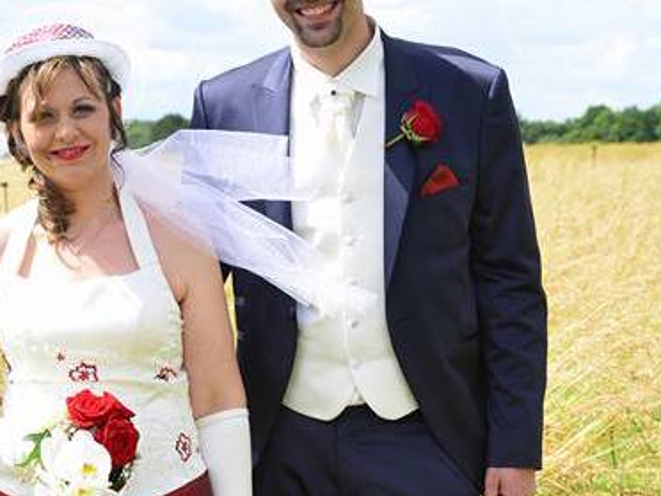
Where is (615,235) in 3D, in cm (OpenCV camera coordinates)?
(190, -8, 918)

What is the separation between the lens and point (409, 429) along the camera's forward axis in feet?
9.42

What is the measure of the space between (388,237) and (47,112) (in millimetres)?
738

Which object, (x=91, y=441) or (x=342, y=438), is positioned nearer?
(x=91, y=441)

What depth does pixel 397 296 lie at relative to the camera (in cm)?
279

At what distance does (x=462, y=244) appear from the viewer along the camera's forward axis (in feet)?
9.40

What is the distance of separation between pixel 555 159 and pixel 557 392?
11.2 metres

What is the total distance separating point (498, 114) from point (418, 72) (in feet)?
0.63

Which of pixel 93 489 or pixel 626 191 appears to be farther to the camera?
pixel 626 191

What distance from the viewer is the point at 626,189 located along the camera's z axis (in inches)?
480

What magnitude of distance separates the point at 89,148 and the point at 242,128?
18.0 inches

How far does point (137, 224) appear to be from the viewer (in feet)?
8.58

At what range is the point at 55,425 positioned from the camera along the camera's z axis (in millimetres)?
2267

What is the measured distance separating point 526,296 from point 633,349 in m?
2.86

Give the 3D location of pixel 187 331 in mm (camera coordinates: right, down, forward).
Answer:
(-274, 160, 2580)

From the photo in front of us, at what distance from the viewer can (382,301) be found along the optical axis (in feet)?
9.22

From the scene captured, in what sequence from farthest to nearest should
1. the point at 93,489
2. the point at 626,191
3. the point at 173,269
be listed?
the point at 626,191
the point at 173,269
the point at 93,489

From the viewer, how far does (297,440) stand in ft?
9.38

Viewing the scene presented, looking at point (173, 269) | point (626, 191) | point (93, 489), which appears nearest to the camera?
point (93, 489)

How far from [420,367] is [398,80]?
61 centimetres

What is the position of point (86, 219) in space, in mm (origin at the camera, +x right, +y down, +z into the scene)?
(-478, -56, 2633)

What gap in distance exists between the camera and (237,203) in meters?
2.79

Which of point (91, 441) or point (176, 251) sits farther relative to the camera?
point (176, 251)
